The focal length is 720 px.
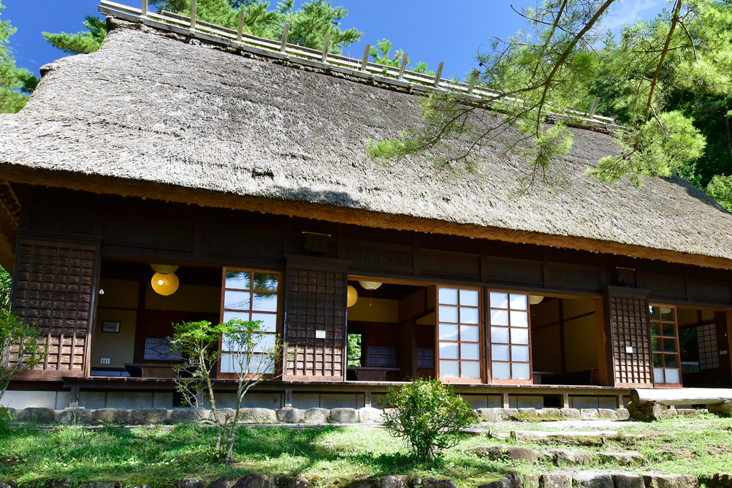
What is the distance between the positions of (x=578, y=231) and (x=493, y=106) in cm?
278

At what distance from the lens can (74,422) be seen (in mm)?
6770

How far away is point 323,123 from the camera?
9.58 meters

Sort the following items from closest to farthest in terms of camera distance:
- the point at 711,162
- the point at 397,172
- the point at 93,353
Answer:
1. the point at 397,172
2. the point at 93,353
3. the point at 711,162

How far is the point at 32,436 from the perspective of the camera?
5671mm

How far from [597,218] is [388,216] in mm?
3150

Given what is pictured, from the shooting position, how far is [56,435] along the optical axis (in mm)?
5776

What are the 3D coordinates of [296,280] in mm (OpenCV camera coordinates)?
(-775, 420, 8440)

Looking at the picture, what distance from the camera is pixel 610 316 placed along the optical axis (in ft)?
32.1

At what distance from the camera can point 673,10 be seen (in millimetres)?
6083

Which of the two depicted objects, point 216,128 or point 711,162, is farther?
point 711,162

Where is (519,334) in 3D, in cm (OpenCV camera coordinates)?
(206, 122, 956)

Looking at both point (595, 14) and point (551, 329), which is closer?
point (595, 14)

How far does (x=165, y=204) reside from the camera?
8.08 m

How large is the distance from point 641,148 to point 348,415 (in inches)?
158

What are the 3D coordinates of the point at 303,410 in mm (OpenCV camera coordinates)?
(-637, 1733, 7712)

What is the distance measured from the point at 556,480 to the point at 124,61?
24.8 feet

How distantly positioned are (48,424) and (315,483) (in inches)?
142

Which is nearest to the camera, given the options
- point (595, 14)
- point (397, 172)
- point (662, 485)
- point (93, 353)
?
point (662, 485)

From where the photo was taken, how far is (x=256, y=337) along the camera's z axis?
823cm

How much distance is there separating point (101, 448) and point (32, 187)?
11.1ft

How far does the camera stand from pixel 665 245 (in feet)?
30.6

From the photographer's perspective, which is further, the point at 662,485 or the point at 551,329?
the point at 551,329
